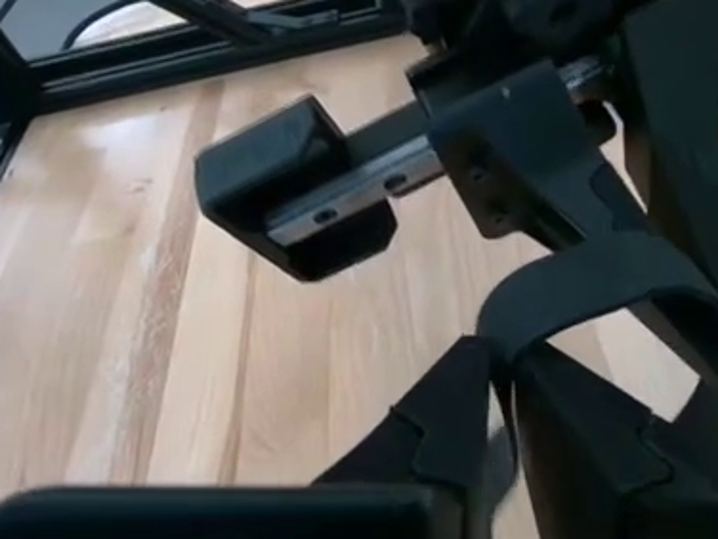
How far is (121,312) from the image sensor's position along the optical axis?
15.70 inches

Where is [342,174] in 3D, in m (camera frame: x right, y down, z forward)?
(-0.003, -0.023, 0.153)

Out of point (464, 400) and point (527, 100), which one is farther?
point (527, 100)

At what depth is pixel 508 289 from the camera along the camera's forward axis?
0.107 meters

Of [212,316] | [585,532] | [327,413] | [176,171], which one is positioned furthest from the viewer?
[176,171]

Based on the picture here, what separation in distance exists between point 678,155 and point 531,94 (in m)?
0.032

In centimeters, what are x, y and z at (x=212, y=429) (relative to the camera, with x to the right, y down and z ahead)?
(-7.3, 8.1, 32.7)

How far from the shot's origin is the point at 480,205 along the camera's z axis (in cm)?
15.2

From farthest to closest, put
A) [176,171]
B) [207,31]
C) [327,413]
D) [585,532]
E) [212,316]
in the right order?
1. [207,31]
2. [176,171]
3. [212,316]
4. [327,413]
5. [585,532]

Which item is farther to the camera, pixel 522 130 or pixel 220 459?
pixel 220 459

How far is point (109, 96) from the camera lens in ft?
1.875

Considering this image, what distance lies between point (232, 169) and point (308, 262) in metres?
0.044

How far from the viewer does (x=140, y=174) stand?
1.601 feet

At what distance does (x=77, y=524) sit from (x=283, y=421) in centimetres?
28.8

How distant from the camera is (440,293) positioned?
34.1cm

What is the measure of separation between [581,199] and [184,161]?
1.341 ft

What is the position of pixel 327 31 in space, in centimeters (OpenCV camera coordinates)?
(-2.5, -20.1, 52.5)

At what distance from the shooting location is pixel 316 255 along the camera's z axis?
0.178 meters

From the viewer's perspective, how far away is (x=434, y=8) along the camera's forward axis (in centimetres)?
13.4

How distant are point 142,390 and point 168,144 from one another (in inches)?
8.85

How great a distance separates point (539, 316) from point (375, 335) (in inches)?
9.38

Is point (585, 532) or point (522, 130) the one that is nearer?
point (585, 532)

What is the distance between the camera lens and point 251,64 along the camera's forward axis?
54.6 cm
